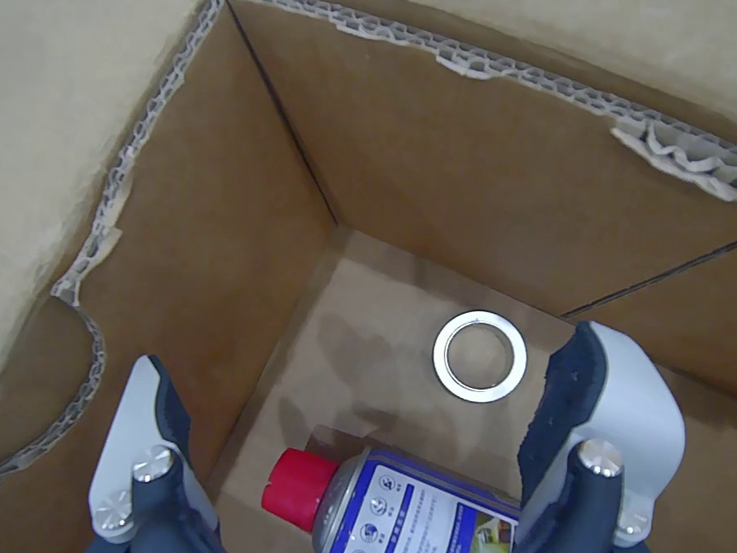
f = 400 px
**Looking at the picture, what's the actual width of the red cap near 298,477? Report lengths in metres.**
0.027 metres.

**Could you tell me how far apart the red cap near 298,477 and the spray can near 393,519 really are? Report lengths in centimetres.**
5.0 centimetres.

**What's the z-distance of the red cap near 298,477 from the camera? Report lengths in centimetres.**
18.2 centimetres.

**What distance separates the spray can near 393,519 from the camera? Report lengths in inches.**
6.3 inches.

